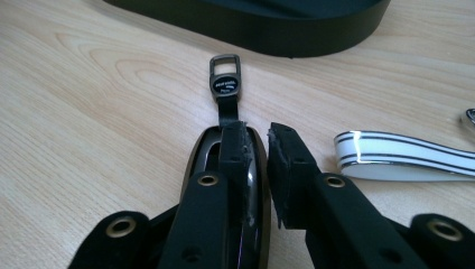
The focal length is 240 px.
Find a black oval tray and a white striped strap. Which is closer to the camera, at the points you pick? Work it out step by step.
Black oval tray: pixel (252, 26), depth ≈ 16.3 cm
White striped strap: pixel (403, 156), depth ≈ 10.7 cm
Compare the depths: 10.7 < 16.3
Closer to the camera: white striped strap
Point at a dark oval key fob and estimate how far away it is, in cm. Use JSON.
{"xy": [201, 154], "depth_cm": 10.3}
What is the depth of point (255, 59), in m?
0.176
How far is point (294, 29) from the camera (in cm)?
15.5
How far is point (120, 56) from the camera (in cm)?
18.7
